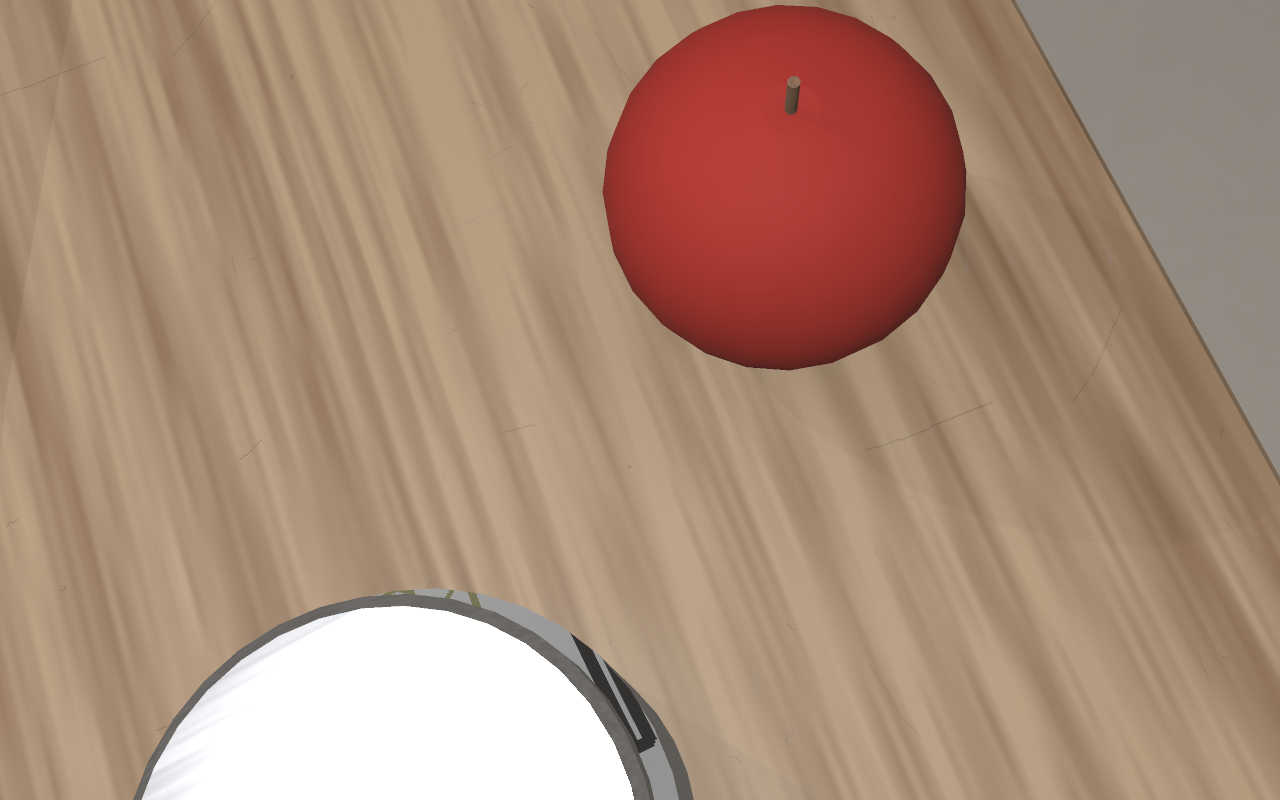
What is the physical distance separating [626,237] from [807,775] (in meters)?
0.126

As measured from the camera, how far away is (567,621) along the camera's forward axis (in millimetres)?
296

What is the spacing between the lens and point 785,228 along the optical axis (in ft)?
0.811

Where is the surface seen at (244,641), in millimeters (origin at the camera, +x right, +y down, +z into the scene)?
(-94, 57, 299)

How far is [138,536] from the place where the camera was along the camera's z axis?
308mm

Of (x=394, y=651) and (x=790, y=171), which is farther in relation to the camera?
(x=790, y=171)

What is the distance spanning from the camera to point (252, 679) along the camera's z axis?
180 mm

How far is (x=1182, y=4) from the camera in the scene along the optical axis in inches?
48.65

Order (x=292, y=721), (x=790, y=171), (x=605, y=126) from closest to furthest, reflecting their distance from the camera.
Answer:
(x=292, y=721), (x=790, y=171), (x=605, y=126)

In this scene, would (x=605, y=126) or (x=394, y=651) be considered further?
(x=605, y=126)

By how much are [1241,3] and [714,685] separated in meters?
1.189

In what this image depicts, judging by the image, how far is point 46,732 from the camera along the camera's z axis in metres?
0.296

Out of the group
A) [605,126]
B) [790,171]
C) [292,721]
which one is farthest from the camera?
[605,126]

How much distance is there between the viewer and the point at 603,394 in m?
0.311

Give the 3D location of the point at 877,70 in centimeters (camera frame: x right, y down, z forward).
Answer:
(4.8, -6.6, 25.4)

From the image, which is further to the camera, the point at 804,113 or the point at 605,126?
the point at 605,126

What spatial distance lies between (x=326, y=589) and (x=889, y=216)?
15.7 cm

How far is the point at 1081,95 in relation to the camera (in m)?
1.215

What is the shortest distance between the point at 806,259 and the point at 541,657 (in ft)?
0.348

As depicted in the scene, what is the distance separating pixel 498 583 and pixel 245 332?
0.304 ft

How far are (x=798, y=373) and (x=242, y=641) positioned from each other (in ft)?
0.484

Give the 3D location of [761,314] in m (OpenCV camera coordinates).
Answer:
(0.025, -0.017, 0.257)

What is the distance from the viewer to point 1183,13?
1.233m
